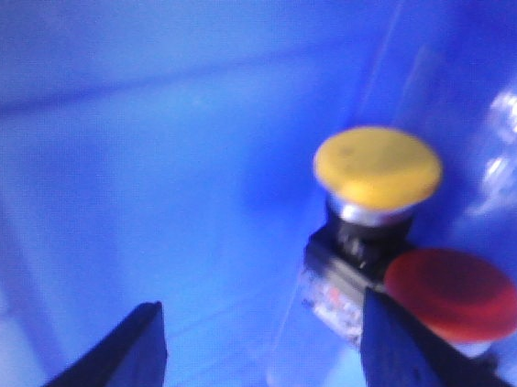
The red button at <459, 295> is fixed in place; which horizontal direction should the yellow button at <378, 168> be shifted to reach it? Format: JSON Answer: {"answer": "right"}
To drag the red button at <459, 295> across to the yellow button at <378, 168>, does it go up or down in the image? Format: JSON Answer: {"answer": "up"}
